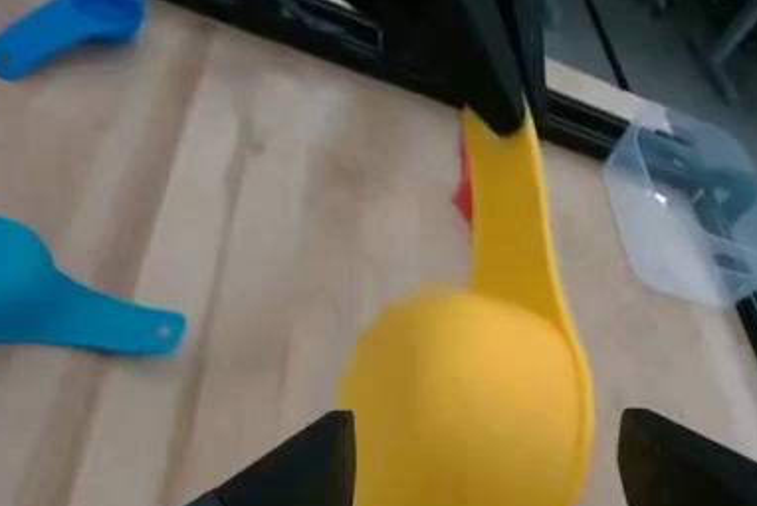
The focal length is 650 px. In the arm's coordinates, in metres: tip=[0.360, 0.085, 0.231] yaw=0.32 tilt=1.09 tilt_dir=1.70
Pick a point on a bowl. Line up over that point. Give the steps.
Bowl: pixel (470, 431)
Spot straight below the gripper: below the image
Error right in the image ≈ 0.010 m
Error up in the image ≈ 0.018 m
Image right, in the arm's axes = (cos(yaw), sin(yaw)) = (cos(0.32), sin(0.32)) = (0.949, 0.315)
Image up, in the arm's axes = (-sin(yaw), cos(yaw)) = (-0.315, 0.949)
Move = error right × image right + error up × image up = 0.010 × (0.949, 0.315) + 0.018 × (-0.315, 0.949) = (0.004, 0.020) m
New position = tip + move = (0.360, 0.085) + (0.004, 0.020) = (0.364, 0.105) m
Distance to move = √(0.004² + 0.020²) = 0.02040 m
Lined up before moving (within 0.02 m)? 0.02040 ≥ 0.02, so no
